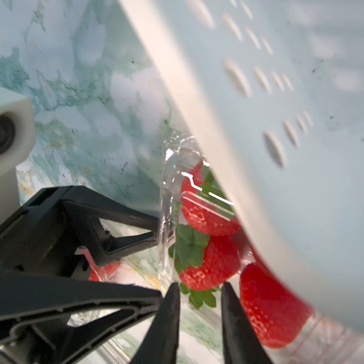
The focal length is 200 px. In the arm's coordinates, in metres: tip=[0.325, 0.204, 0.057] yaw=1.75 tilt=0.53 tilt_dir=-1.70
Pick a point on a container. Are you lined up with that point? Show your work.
Container: pixel (164, 189)
Going straight down, the gripper lands at: (206, 273)
Error right in the picture ≈ -0.049 m
Error up in the picture ≈ 0.025 m
Picture right, in the arm's axes = (cos(yaw), sin(yaw)) = (cos(1.75), sin(1.75)) = (-0.178, 0.984)
Picture up, in the arm's axes = (-sin(yaw), cos(yaw)) = (-0.984, -0.178)
Move = error right · picture right + error up · picture up = -0.049 · (-0.178, 0.984) + 0.025 · (-0.984, -0.178) = (-0.016, -0.053) m
Target = tip + move = (0.325, 0.204) + (-0.016, -0.053) = (0.309, 0.151) m
Distance to move = √((-0.016)² + (-0.053)²) = 0.055 m
Lined up (within 0.02 m)? 0.055 ≥ 0.02, so no
